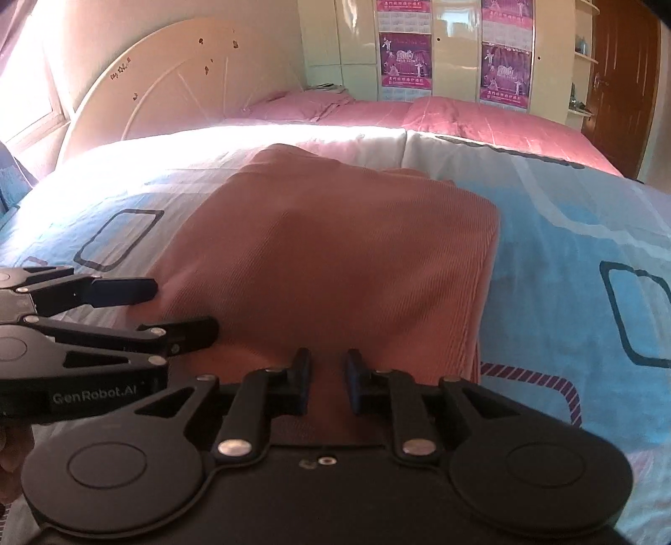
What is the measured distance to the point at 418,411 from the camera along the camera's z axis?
7.2 cm

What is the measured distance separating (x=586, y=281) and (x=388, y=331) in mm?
200

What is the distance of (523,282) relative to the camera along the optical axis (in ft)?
0.707

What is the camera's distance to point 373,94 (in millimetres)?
2059

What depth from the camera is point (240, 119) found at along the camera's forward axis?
4.363 feet

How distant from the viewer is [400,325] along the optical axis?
0.156 metres

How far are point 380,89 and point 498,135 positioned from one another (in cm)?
139.5

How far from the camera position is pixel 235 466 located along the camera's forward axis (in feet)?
0.170

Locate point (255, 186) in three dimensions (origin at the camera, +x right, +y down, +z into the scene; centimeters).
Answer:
(-6.1, -8.1, 23.2)

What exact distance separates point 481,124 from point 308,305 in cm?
134.6

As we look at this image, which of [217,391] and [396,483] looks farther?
[217,391]

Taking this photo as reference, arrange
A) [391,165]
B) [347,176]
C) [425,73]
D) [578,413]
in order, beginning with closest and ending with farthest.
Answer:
1. [578,413]
2. [347,176]
3. [391,165]
4. [425,73]

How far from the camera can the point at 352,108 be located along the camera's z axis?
150.9 centimetres

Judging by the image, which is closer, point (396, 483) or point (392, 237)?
point (396, 483)

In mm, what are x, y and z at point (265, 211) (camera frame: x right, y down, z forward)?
(-47, -53, 207)

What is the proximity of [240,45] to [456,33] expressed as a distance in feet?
4.749

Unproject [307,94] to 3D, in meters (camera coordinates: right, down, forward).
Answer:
(-0.172, -1.277, 1.764)

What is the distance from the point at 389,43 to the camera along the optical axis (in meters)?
1.721

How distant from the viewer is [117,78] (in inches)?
28.40

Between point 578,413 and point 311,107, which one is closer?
point 578,413

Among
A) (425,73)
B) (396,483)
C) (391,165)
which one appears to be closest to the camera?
(396,483)

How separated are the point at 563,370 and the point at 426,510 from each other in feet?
0.593

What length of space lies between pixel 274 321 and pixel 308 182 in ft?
0.417
